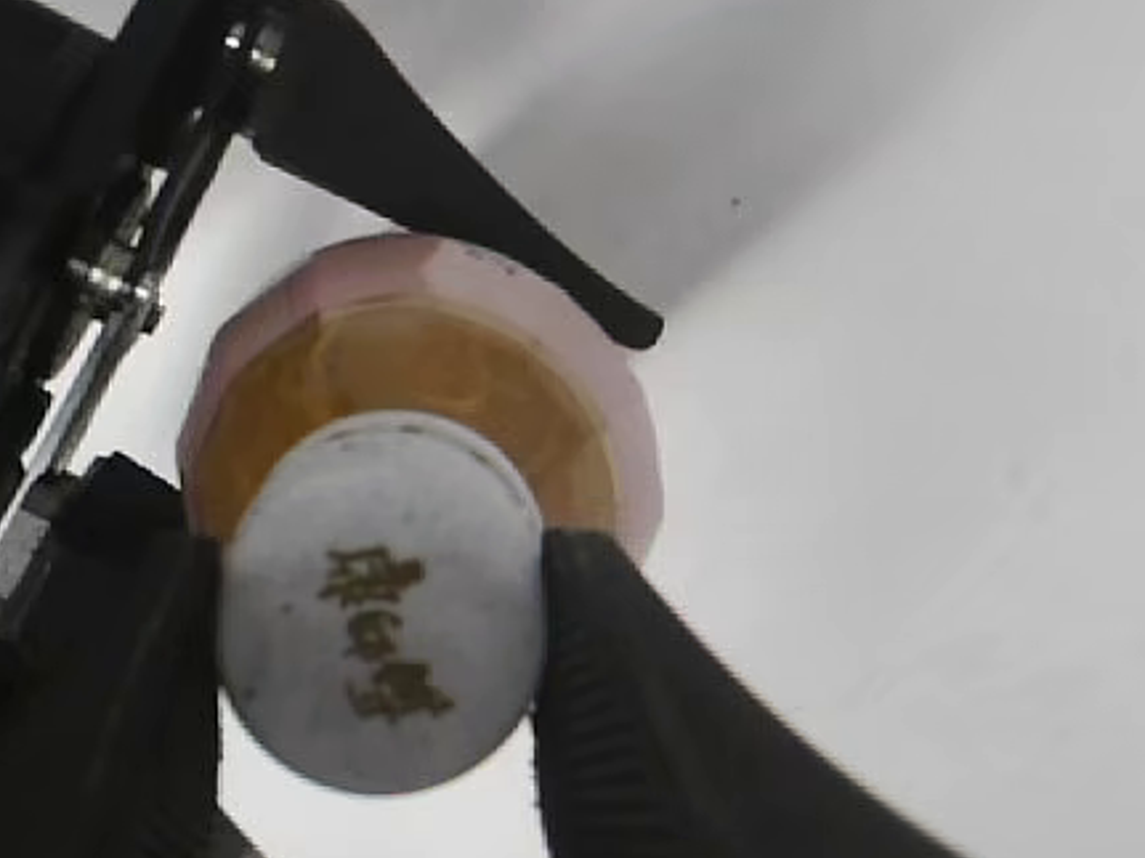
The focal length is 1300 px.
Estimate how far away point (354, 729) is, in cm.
10.6
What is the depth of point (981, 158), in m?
0.31
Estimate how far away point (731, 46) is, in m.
0.31
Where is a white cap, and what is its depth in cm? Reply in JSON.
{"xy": [381, 596], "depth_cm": 10.5}
